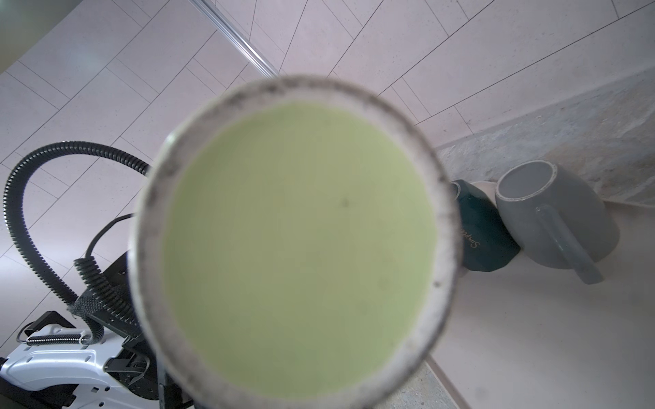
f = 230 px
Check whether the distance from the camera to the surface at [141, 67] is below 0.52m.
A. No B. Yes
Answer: A
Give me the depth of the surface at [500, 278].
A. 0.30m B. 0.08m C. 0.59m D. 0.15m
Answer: A
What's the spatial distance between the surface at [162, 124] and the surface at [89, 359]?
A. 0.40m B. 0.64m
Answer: B
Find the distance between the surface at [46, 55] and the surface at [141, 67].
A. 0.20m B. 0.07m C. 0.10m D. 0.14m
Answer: A
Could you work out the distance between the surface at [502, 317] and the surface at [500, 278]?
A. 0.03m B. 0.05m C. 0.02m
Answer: B
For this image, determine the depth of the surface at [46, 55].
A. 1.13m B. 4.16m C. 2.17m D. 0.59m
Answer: D
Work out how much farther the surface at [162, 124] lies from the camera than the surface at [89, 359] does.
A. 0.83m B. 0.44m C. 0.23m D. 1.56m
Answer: B
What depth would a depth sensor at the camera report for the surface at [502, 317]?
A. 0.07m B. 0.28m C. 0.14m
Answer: B
